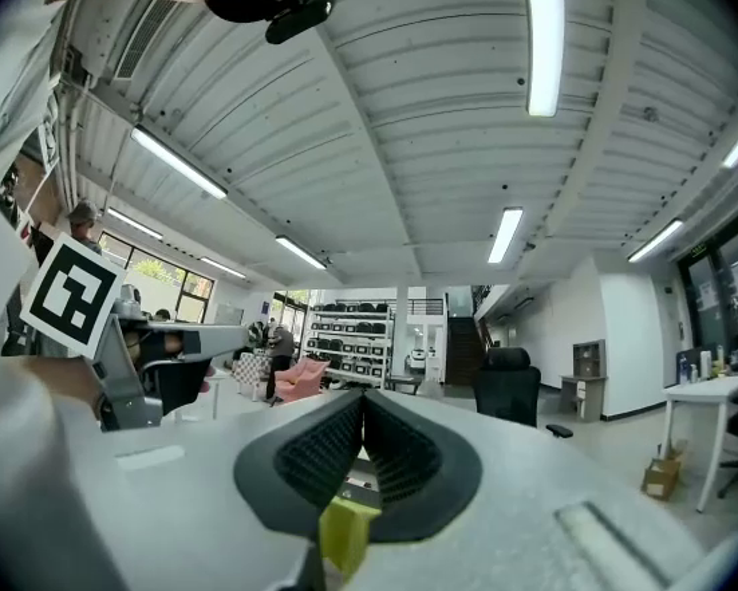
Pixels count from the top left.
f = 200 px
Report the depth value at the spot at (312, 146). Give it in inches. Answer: 64.9 in.
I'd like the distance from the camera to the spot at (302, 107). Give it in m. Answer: 1.259 m.
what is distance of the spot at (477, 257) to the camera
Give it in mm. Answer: 3416 mm.
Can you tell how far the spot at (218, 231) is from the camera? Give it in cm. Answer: 320.5 cm.
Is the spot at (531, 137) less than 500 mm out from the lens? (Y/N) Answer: N.
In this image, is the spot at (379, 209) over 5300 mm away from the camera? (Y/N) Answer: N.
